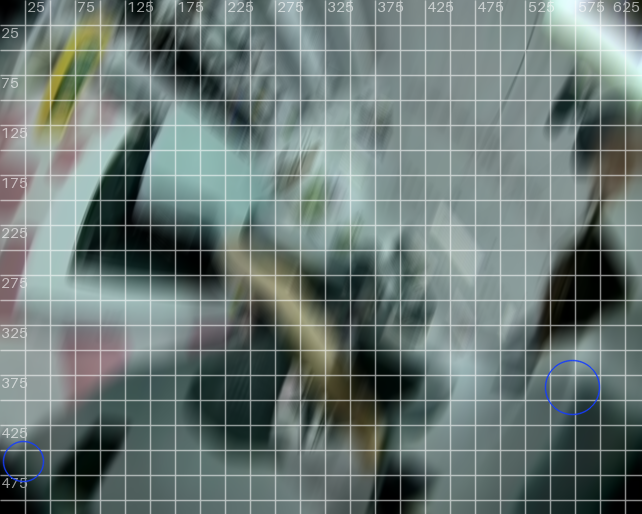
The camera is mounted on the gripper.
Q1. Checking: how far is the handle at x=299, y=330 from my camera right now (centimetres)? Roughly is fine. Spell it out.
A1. nine centimetres

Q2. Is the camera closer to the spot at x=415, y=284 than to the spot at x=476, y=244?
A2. nope

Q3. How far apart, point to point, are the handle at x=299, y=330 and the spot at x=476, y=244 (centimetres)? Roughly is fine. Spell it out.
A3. three hundred sixty-nine centimetres

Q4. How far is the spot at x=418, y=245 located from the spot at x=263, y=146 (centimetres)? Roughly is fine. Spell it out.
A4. four hundred ninety-five centimetres

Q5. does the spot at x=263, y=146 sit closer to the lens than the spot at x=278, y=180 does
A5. yep

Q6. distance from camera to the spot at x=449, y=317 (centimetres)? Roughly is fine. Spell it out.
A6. four hundred ninety centimetres

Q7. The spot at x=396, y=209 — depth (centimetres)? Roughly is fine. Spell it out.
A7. four hundred fifty-three centimetres

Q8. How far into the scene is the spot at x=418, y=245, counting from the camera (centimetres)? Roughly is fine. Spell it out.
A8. four hundred seventy-nine centimetres

